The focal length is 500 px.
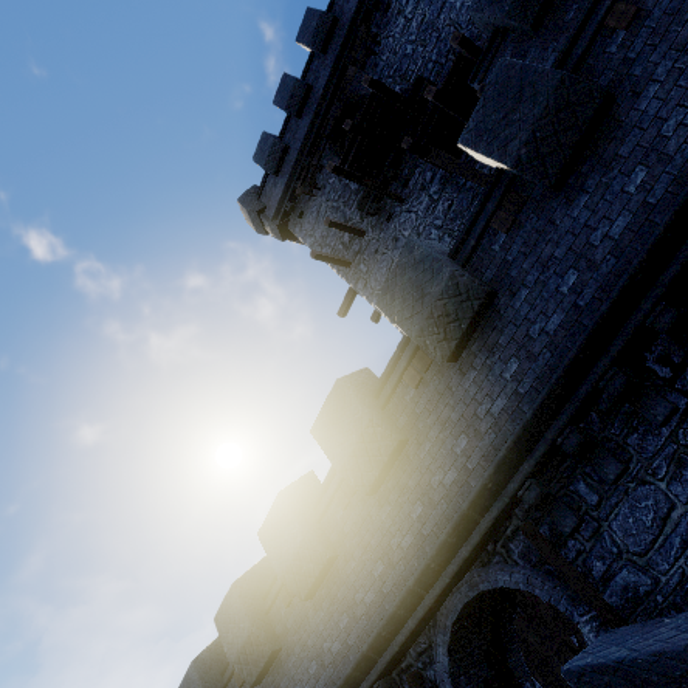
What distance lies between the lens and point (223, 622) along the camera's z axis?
11.9m

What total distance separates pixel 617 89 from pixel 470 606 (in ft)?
26.9

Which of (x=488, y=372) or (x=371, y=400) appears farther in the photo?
(x=371, y=400)

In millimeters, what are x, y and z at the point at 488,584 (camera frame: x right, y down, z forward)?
(2302, 3797, 7767)

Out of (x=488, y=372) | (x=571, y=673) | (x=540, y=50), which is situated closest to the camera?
(x=571, y=673)

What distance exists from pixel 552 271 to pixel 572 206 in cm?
93

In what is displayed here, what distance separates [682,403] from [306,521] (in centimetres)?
714

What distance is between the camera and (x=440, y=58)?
1561 centimetres

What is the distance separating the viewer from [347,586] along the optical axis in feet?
31.5

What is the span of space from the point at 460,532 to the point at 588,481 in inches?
84.1

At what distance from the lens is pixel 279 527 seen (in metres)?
10.6

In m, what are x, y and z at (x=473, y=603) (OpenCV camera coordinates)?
(2.20, 4.38, 8.33)

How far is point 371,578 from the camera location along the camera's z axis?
360 inches

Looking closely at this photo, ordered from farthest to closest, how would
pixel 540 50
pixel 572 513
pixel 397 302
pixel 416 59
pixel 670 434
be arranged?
pixel 416 59 → pixel 540 50 → pixel 397 302 → pixel 572 513 → pixel 670 434

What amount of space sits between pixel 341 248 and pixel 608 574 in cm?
1420

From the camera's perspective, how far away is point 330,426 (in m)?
9.56

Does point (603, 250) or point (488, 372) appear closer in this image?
point (603, 250)

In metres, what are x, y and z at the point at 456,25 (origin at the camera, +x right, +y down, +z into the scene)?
(3.53, -9.91, 15.24)

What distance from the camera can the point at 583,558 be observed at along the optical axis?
6800 millimetres

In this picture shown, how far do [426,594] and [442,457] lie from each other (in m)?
2.36

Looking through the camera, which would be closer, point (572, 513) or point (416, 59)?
point (572, 513)

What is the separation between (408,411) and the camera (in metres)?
8.80

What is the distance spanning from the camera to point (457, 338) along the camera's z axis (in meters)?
7.78
